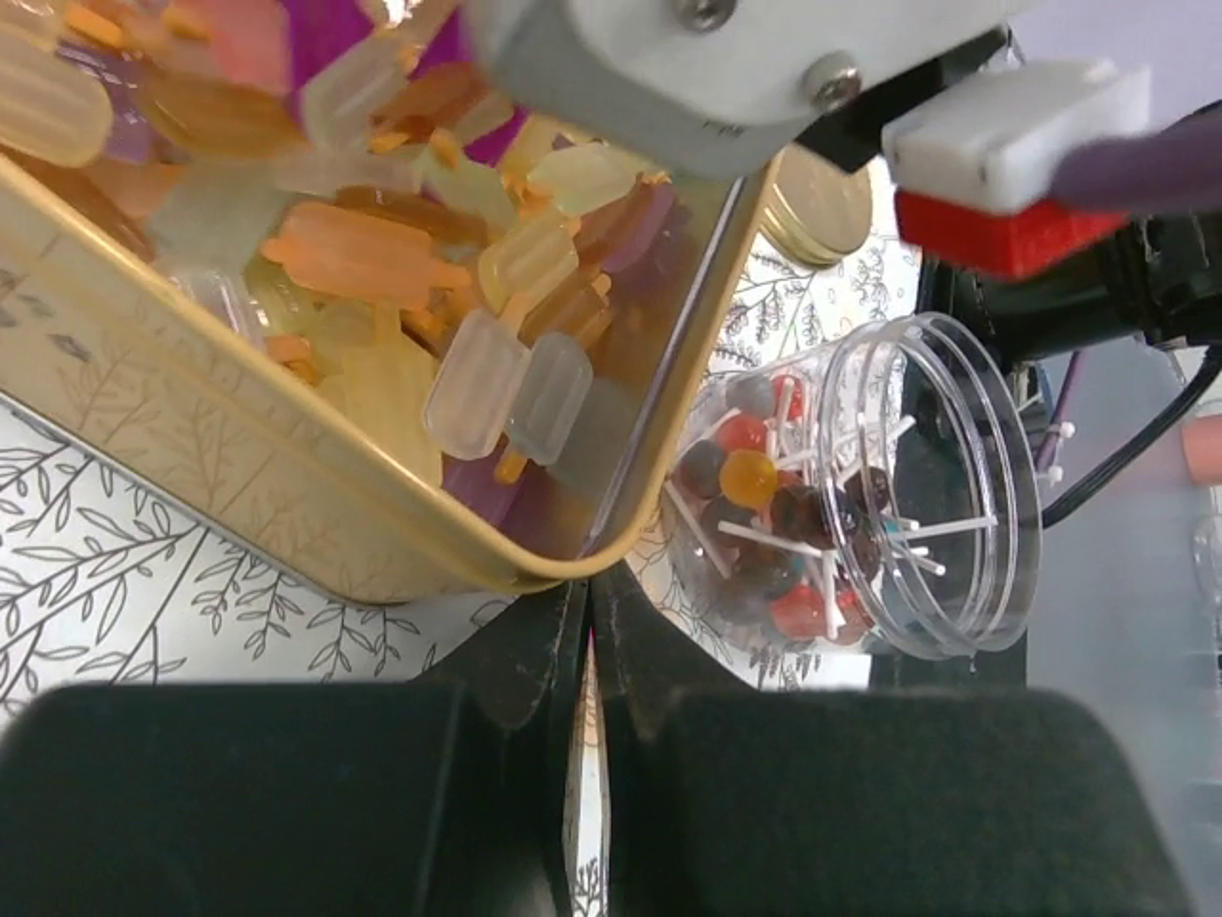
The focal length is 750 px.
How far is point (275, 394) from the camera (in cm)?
8.2
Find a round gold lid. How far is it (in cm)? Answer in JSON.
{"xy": [816, 209], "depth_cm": 26.6}
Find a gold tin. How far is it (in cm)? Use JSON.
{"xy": [117, 358], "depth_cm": 8.9}
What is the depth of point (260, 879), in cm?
2.9
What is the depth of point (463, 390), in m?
0.128
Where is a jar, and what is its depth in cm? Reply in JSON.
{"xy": [854, 472], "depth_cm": 16.6}
